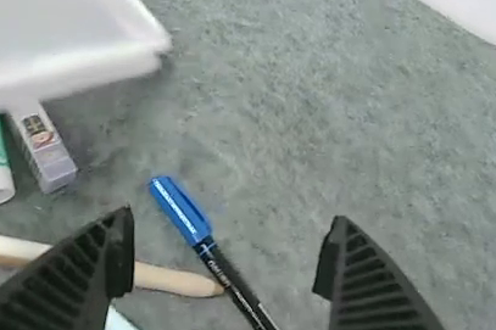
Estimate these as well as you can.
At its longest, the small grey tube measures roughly 4 centimetres.
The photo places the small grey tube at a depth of 27 centimetres.
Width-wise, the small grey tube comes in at 2 centimetres.
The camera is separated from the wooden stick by 26 centimetres.
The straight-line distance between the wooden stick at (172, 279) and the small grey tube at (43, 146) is 9 centimetres.
